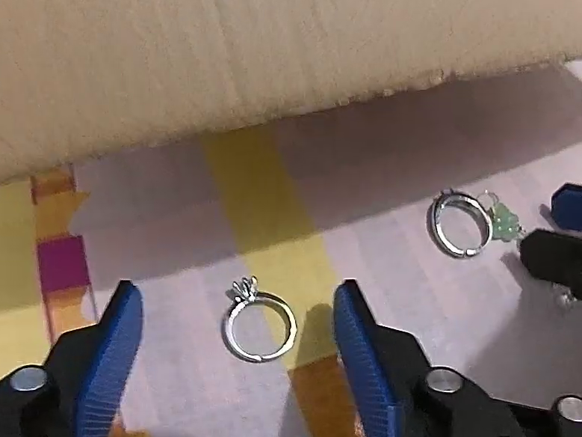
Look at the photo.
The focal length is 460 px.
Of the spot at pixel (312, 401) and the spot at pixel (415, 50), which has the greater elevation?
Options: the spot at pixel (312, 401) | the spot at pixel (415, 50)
the spot at pixel (415, 50)
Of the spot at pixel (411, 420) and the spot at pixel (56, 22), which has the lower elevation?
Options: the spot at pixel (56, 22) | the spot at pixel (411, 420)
the spot at pixel (411, 420)
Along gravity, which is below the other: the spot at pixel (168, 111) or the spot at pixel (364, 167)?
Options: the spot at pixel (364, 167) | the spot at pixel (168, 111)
the spot at pixel (364, 167)
